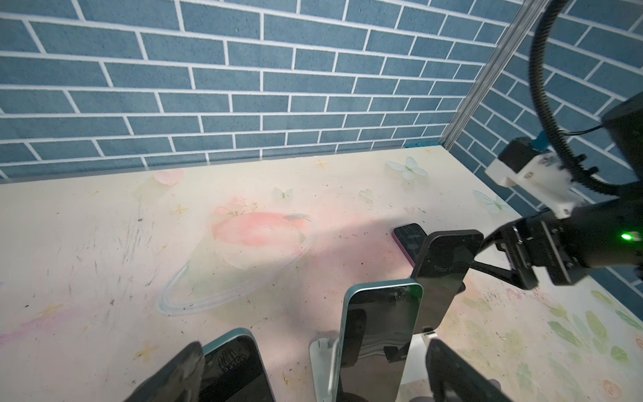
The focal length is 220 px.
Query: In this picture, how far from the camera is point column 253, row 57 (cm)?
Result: roughly 41.7 cm
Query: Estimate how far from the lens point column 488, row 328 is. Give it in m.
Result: roughly 0.372 m
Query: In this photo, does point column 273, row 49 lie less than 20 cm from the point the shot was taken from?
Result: no
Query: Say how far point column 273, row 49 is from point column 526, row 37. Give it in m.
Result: roughly 0.624 m
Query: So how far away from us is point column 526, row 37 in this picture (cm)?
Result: roughly 55.5 cm
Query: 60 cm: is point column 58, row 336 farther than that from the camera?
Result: no
